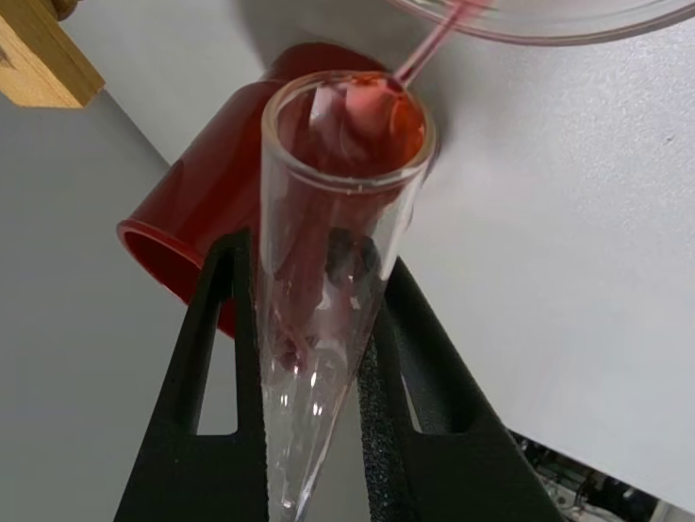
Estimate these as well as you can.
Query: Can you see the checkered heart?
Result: No.
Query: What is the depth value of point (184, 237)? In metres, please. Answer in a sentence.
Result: Along the camera's viewing axis, point (184, 237) is 0.168 m out.
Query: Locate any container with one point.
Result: (642, 8)
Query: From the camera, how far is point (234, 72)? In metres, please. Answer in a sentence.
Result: Point (234, 72) is at a depth of 0.256 m.
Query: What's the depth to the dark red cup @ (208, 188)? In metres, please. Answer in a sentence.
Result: The picture puts the dark red cup @ (208, 188) at a depth of 0.177 m.
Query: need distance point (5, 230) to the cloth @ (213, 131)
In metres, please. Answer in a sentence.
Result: I'd need a view that shows the cloth, and this one doesn't.
